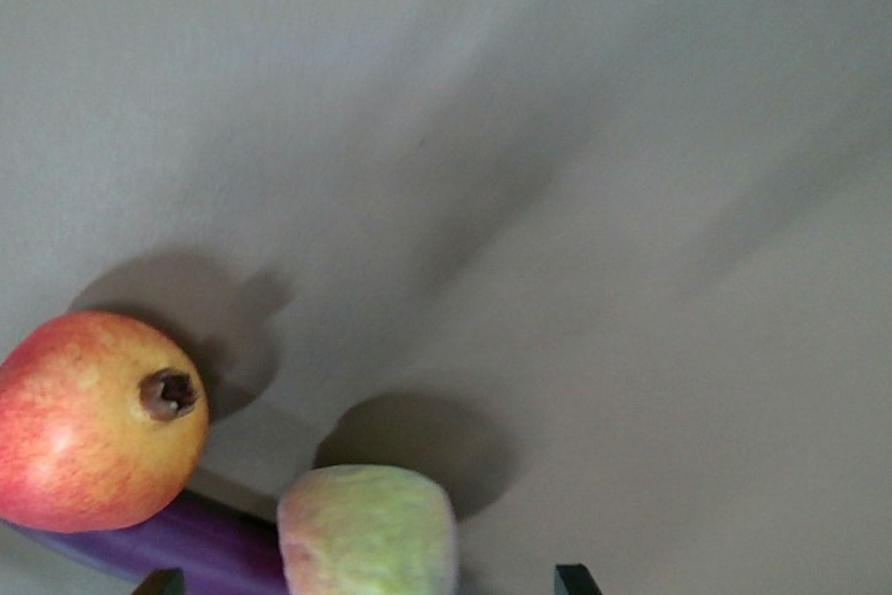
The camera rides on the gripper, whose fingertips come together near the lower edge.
Q1. How far away is the peach seen at (369, 561) from the hand's fingertips in cm? Answer in JSON.
A1. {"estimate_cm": 6.2}

